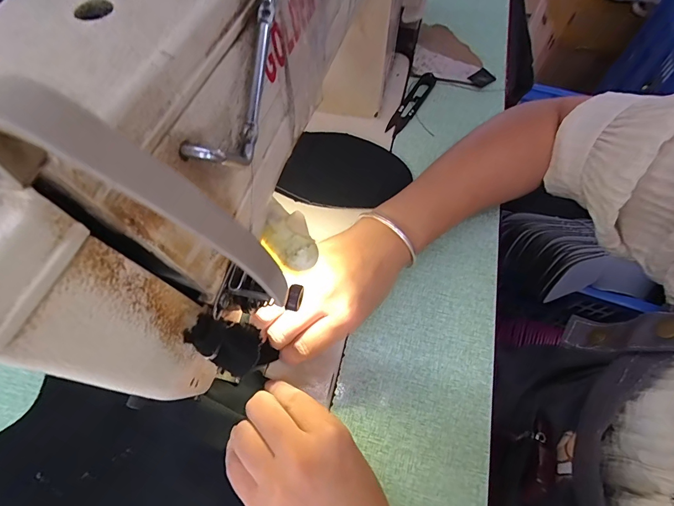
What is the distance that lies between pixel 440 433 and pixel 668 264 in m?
0.192

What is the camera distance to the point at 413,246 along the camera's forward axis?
273 mm

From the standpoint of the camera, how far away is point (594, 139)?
26.9cm

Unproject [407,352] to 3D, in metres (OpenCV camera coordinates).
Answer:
(0.056, 0.080, 0.287)

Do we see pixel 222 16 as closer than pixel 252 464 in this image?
Yes

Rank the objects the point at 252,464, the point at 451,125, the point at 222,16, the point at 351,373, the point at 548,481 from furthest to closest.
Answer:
the point at 451,125 > the point at 548,481 > the point at 351,373 > the point at 252,464 > the point at 222,16

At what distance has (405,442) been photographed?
0.258 meters

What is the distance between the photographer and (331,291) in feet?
0.763

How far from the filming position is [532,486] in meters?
0.326

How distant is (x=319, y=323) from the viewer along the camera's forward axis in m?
0.237

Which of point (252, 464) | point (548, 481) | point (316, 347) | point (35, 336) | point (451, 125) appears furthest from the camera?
point (451, 125)

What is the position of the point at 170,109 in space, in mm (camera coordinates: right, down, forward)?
(-49, -42, 106)

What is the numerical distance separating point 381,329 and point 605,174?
0.650ft

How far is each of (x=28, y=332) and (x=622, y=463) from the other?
322 millimetres

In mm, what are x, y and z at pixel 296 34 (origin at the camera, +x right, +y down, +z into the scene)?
(-18, -99, 163)

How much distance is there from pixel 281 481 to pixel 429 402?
12.7 cm

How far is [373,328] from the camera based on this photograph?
0.296 metres

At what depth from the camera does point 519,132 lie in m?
0.303

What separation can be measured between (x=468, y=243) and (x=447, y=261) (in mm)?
28

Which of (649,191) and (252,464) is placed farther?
(649,191)

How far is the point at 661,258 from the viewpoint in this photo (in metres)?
0.239

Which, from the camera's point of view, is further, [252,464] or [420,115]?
[420,115]
